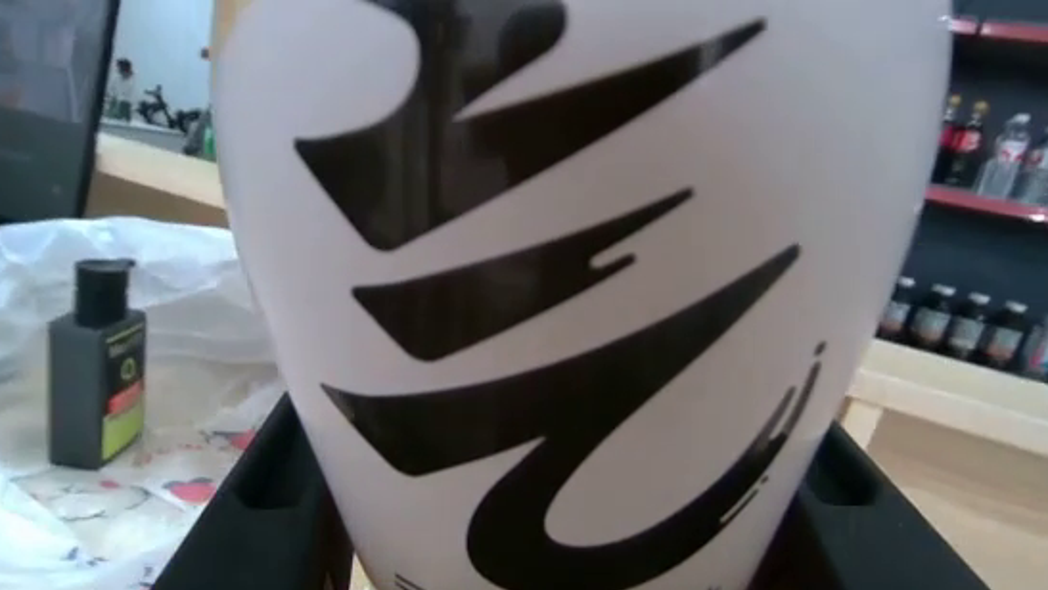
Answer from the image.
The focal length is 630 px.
To be placed on the dark bottle, does the bag at (4,527) have to go down or up in the frame?
a) up b) down
a
Does the dark bottle have a width above 3 cm?
a) No b) Yes
b
camera fixed. does the bag at (4,527) move left or right to get centred horizontally?
a) right b) left
a
Must the dark bottle go left or right to be in the horizontal centre of the picture?
a) right b) left
a
